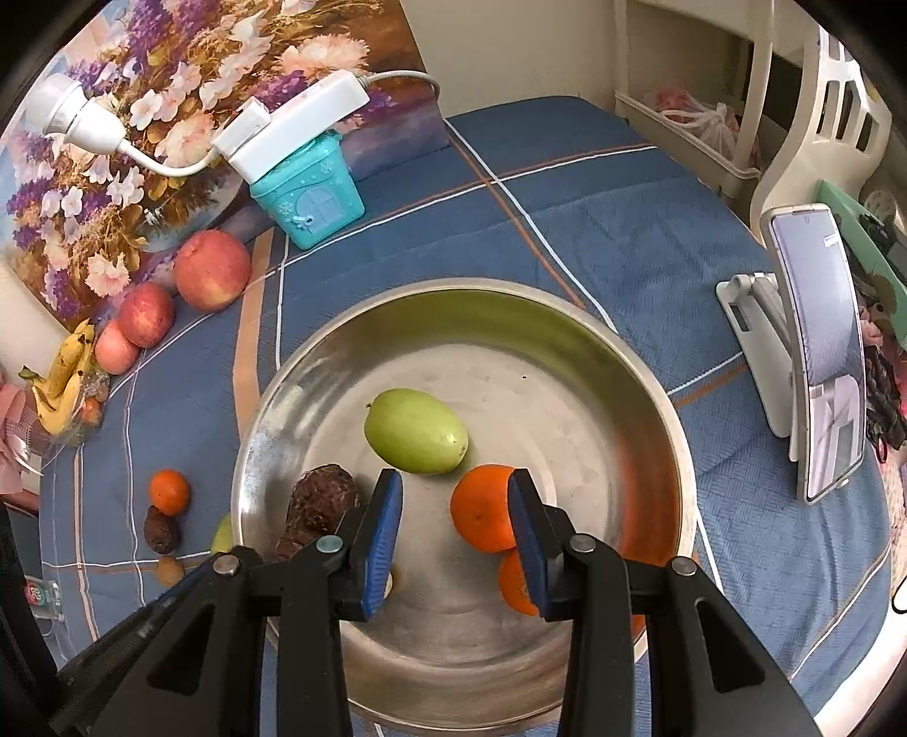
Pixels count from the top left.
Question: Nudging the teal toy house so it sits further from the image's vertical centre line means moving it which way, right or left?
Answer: left

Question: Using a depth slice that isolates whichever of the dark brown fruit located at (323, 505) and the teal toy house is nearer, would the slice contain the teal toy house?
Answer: no

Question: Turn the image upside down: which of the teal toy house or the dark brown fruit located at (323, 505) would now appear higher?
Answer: the dark brown fruit

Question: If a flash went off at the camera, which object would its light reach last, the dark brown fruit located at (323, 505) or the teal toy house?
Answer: the teal toy house

